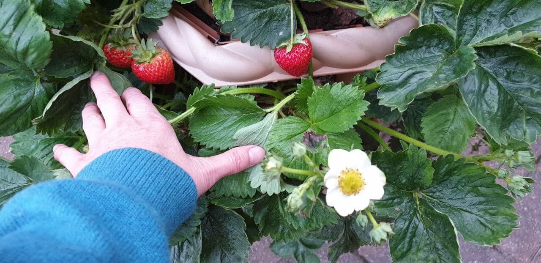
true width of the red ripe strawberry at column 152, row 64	3.9 centimetres
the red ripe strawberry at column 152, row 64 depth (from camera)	49.5 centimetres
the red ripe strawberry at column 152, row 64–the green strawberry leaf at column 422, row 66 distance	25.6 centimetres
